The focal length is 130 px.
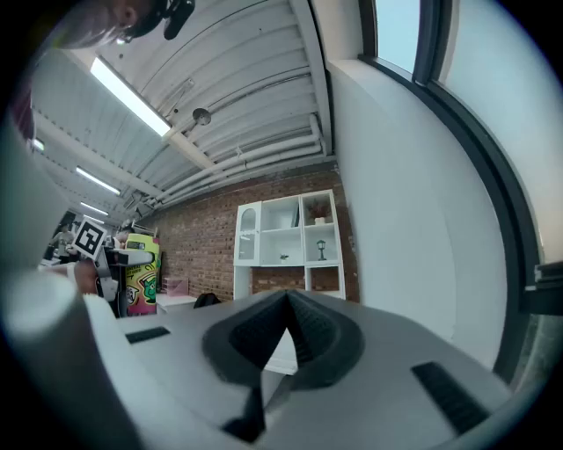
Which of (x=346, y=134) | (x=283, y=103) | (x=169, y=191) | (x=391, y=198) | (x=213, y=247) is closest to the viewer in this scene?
(x=391, y=198)

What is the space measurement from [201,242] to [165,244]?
1336 millimetres

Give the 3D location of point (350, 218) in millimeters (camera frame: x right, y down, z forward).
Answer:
(696, -58, 1315)

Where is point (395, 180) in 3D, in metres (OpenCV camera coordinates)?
(0.431, -0.168, 0.414)

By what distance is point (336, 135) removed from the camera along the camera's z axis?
1.297 meters

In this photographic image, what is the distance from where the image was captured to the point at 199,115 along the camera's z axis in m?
0.913

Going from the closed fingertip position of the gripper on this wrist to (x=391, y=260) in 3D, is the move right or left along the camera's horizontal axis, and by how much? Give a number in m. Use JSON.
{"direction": "right", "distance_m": 0.509}

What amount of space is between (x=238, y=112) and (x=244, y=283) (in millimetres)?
2017

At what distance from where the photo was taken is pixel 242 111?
128.0 centimetres

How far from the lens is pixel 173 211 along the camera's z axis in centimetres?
254.6

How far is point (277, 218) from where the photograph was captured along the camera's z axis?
151.3 cm

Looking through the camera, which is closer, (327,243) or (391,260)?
(391,260)

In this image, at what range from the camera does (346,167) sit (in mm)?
1197

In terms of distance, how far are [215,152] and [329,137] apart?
5.634 feet

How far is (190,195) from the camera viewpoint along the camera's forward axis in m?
2.389

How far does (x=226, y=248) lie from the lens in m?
1.732

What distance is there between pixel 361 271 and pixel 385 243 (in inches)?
23.48

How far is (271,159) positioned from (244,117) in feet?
2.174

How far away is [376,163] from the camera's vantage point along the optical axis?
55.6 cm

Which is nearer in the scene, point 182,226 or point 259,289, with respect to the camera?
point 259,289

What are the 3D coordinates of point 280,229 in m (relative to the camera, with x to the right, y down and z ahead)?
(-0.039, 0.055, 1.211)

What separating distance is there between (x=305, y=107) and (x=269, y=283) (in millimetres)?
2098

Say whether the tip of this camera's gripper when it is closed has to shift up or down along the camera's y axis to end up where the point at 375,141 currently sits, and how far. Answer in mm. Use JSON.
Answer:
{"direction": "up", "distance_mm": 447}

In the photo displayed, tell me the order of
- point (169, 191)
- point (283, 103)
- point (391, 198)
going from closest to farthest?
point (391, 198), point (283, 103), point (169, 191)

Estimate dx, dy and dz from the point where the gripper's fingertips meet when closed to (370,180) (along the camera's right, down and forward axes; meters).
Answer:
(0.512, -0.307, 0.572)

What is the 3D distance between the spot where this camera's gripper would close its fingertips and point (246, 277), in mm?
1473

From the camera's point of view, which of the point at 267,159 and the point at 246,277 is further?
the point at 267,159
